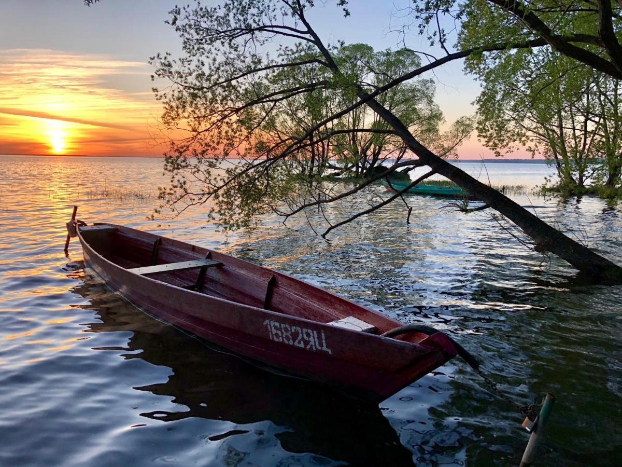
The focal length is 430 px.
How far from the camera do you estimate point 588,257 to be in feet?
35.4

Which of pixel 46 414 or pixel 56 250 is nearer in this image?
pixel 46 414

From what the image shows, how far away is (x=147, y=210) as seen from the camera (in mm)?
24469

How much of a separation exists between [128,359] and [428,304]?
5.94 metres

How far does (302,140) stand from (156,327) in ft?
17.1

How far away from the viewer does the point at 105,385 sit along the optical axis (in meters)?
5.94

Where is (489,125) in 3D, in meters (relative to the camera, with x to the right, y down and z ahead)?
(5.78, -3.51, 14.02)

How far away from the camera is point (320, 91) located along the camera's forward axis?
34.9 ft

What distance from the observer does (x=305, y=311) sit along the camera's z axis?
22.2 feet

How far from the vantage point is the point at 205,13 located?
11016 millimetres

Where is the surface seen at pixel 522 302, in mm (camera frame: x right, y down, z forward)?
(4593, 1493, 9391)

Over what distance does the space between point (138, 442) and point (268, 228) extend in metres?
15.4

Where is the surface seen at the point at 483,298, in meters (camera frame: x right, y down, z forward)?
(3.88, 1.45, 9.70)

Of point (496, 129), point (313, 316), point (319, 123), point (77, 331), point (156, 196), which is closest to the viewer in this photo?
point (313, 316)

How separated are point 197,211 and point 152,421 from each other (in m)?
21.8

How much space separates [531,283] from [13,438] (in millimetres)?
10831

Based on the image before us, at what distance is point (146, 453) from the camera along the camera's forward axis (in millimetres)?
4508

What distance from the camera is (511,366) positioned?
6.32m

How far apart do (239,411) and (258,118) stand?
8.25 m

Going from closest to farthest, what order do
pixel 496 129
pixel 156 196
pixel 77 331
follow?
pixel 77 331, pixel 496 129, pixel 156 196

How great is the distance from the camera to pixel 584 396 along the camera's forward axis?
5.49m

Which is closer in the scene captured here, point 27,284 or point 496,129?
point 27,284

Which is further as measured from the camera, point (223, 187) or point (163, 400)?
point (223, 187)
